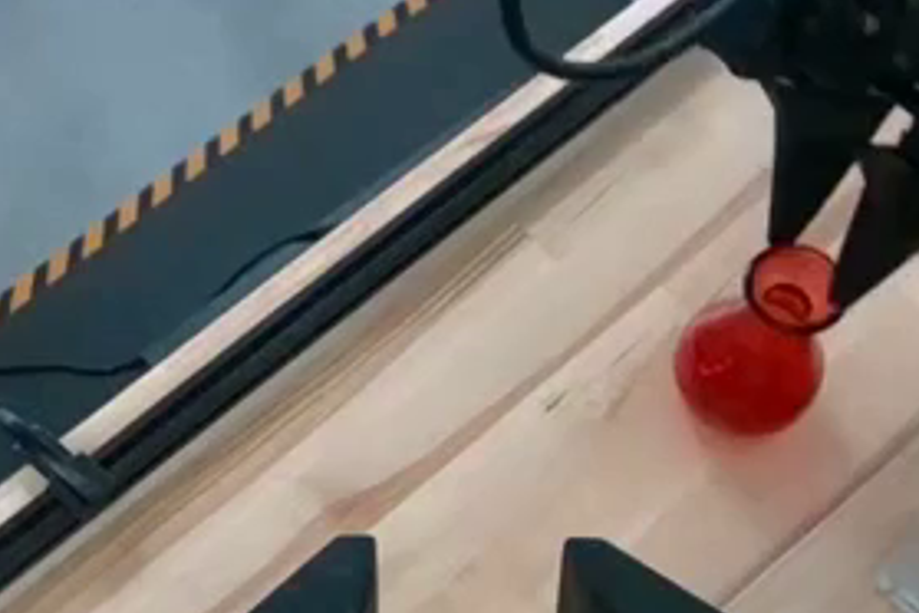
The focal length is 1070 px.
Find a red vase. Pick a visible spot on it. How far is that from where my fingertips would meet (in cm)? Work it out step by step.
Where the fingertips would meet: pixel (485, 588), depth ≈ 11.0 cm
Red vase: pixel (749, 364), depth ≈ 48.2 cm
Forward = object depth − fingertip depth = 48.2 − 11.0 = 37.2 cm
Right of the fingertips ≈ 15.4 cm
Down from the fingertips ≈ -3.6 cm
Distance = √(forward² + right² + down²) = √(37.2² + 15.4² + (-3.6)²) = 40.4 cm
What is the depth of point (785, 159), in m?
0.442
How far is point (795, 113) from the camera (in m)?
0.428
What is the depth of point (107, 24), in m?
1.780
